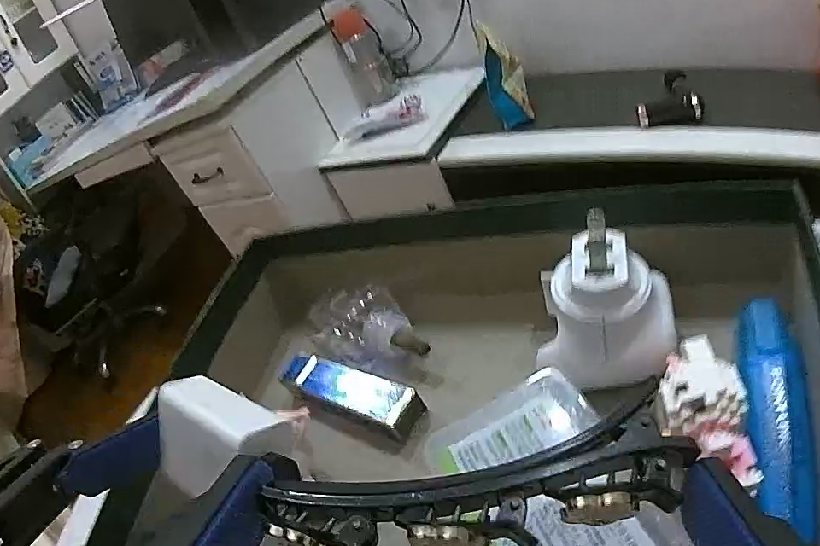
The distance from the black hair clip at (484, 494) to the white plug at (604, 306) is 9.9 cm.
A gripper closing on the white plug needs an opening of about 5.0 cm.
